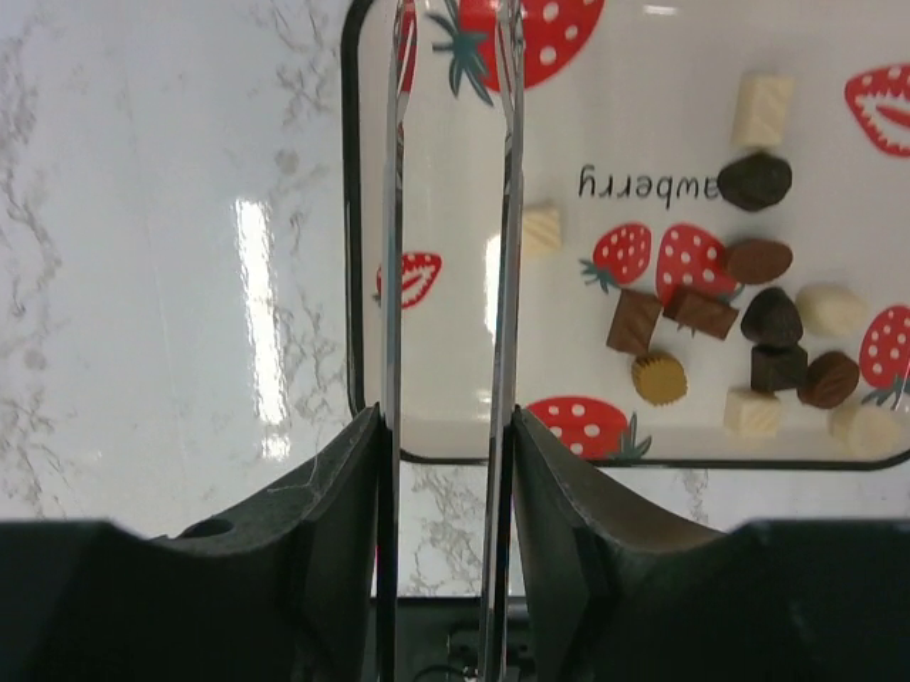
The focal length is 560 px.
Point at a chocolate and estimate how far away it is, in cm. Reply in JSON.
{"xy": [832, 380], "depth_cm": 31.8}
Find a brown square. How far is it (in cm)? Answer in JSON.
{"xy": [640, 309], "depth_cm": 30.7}
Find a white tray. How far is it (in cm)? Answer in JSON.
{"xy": [643, 103], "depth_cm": 29.1}
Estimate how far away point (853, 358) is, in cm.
33.0
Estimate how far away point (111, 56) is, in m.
0.284
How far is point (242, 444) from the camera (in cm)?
34.4
